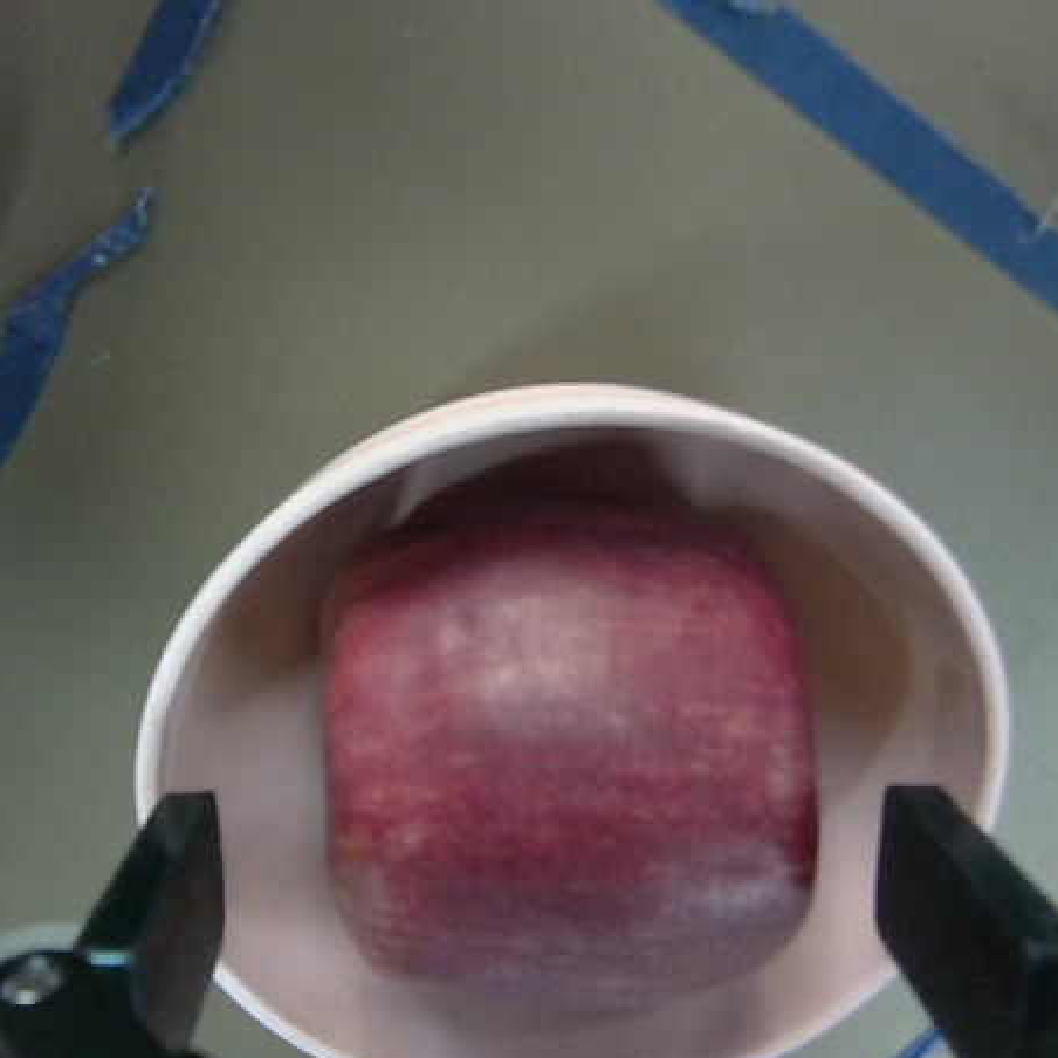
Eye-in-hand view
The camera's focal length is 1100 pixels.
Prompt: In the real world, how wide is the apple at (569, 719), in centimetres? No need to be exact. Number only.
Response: 6

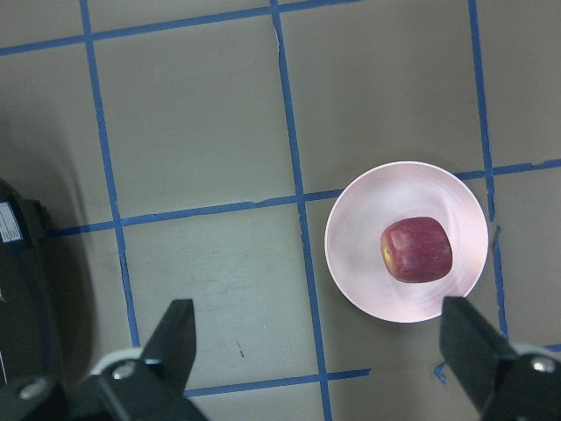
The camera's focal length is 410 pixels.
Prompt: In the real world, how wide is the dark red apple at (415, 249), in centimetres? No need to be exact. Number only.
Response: 8

